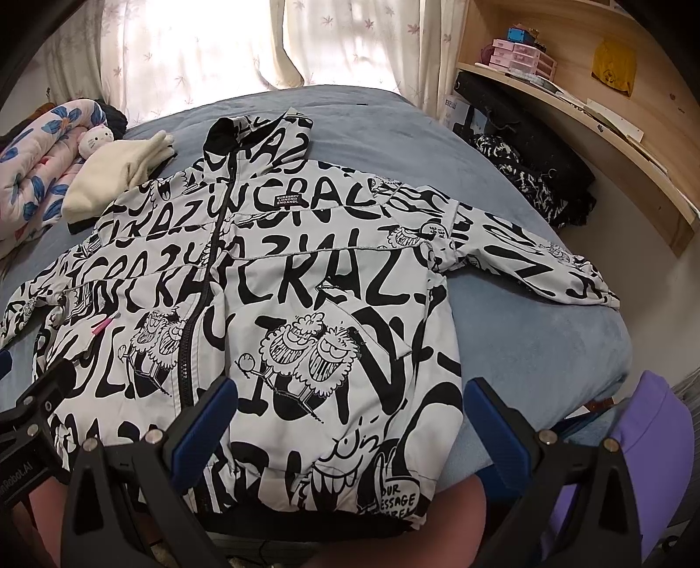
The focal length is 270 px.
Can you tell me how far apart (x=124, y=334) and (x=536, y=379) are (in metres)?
0.46

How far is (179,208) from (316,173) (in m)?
0.27

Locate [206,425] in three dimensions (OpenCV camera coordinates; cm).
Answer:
(-5.1, 4.4, 7.7)

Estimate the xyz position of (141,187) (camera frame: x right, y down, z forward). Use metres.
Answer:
(-0.438, -0.238, 0.392)

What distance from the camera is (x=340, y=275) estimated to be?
320mm

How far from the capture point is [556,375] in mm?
219

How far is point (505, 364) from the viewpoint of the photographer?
0.771ft

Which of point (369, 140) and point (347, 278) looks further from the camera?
point (369, 140)

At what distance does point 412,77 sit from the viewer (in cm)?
95.5

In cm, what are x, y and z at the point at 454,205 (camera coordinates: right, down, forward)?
(18.6, -17.5, 43.6)

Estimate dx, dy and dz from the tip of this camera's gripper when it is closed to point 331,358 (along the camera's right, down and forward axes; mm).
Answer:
(-18, 13, 102)

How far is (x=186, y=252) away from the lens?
1.120ft

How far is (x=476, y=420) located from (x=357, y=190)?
413 mm

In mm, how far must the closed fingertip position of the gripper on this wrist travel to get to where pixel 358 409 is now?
84

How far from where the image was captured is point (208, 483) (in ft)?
0.51

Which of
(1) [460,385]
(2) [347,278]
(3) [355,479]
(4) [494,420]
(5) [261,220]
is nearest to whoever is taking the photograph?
(4) [494,420]

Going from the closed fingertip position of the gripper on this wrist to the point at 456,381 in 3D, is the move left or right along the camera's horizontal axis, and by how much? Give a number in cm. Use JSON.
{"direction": "right", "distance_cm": 8.6}

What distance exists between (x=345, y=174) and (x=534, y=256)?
0.35 m

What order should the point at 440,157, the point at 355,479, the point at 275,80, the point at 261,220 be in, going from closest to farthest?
the point at 355,479
the point at 261,220
the point at 440,157
the point at 275,80

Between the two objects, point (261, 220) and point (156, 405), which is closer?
point (156, 405)

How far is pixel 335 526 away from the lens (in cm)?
15.1

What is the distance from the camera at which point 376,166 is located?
50.5 centimetres

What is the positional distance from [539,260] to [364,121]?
649 mm

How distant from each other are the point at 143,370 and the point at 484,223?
1.700ft

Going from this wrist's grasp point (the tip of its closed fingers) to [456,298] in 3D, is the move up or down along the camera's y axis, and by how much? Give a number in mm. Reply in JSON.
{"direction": "up", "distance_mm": 40}

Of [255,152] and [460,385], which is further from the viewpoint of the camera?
[255,152]

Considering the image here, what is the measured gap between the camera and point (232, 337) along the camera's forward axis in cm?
23.6
